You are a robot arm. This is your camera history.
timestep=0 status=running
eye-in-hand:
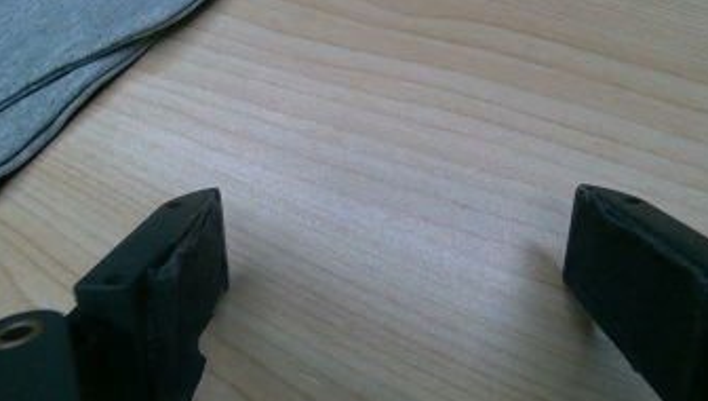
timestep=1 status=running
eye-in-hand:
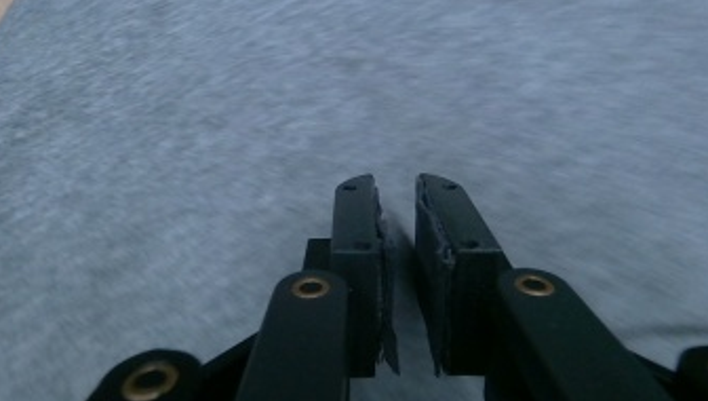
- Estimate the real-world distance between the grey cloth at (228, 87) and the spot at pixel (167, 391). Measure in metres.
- It comes to 0.102 m.
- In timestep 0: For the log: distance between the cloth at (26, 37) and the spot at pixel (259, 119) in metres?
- Straight line: 0.082 m.
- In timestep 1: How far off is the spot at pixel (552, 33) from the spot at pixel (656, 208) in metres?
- It comes to 0.063 m.
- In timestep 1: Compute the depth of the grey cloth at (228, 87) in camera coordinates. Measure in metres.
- That's 0.137 m.
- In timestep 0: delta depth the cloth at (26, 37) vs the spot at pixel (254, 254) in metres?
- 0.030 m, approximately.
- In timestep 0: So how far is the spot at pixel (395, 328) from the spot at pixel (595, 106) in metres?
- Roughly 0.084 m.
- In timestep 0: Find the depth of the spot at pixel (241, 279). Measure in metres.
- It's about 0.106 m away.
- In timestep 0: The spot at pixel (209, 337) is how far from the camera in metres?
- The spot at pixel (209, 337) sits about 0.100 m away.
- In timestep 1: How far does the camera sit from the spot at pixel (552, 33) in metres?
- Estimated at 0.145 m.
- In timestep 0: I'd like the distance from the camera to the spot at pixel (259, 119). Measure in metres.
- Roughly 0.126 m.
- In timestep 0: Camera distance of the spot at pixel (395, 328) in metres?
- Estimated at 0.101 m.
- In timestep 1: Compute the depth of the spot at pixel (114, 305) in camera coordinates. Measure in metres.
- Roughly 0.095 m.
